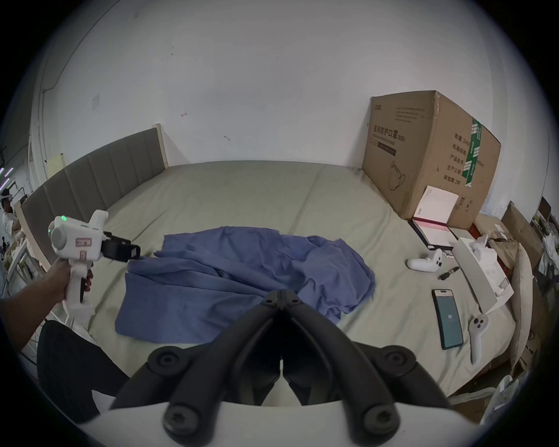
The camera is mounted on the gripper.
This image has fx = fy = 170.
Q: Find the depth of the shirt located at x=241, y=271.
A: 31.4 centimetres
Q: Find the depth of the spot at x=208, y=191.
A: 67.5 centimetres
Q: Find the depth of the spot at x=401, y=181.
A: 53.5 centimetres
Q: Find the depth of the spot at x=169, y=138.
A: 100.0 centimetres
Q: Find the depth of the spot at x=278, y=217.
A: 51.4 centimetres
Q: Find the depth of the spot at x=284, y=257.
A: 36.2 centimetres
